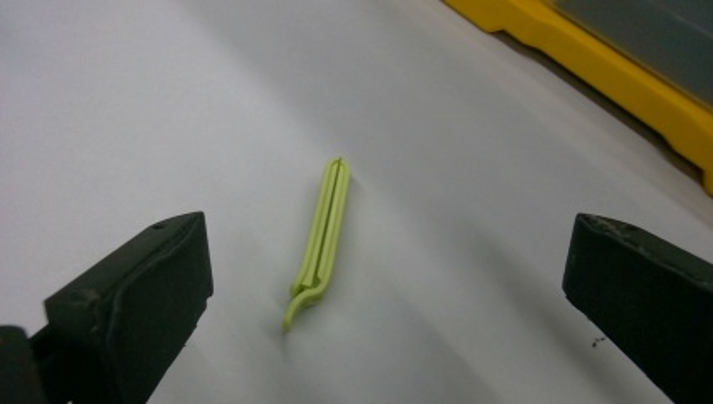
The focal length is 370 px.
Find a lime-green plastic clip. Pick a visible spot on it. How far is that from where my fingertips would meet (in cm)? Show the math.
Where the fingertips would meet: at (384, 222), depth ≈ 11.2 cm
Lime-green plastic clip: at (323, 233), depth ≈ 12.9 cm
Forward = object depth - fingertip depth = 12.9 - 11.2 = 1.7 cm
Right of the fingertips ≈ -2.0 cm
Down from the fingertips ≈ 0.5 cm
Total distance = √(forward² + right² + down²) = √(1.7² + (-2.0)² + 0.5²) = 2.7 cm
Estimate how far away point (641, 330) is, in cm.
7.1
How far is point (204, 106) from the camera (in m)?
0.166
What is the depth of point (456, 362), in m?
0.124
